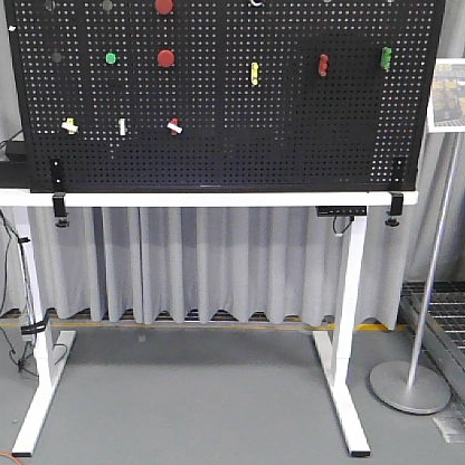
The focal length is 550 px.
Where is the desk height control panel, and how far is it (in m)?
(331, 209), 1.398 m
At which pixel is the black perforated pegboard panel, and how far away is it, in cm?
(133, 96), 132.0 cm
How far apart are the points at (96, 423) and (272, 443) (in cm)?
60.3
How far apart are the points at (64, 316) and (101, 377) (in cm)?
40.8
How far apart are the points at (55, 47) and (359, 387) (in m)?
1.55
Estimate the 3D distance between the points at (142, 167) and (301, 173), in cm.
40.3
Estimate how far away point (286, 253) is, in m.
2.21
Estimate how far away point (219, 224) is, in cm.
222.6
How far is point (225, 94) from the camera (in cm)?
131.5
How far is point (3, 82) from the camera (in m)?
2.04
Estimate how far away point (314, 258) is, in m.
2.21
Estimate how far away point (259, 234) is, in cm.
224.6
